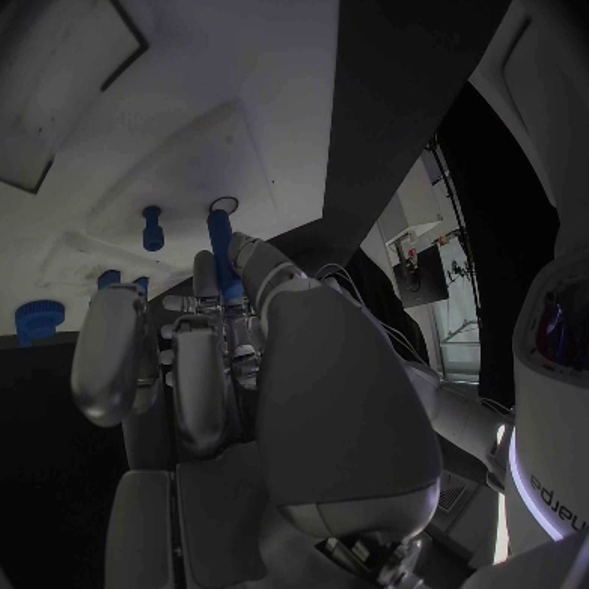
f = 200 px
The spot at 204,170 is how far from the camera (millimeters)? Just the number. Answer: 102
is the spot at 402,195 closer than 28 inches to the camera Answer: No
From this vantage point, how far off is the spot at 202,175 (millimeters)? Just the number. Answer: 104
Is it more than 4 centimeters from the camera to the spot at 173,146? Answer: Yes
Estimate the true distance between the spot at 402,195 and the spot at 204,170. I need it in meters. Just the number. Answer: 1.615
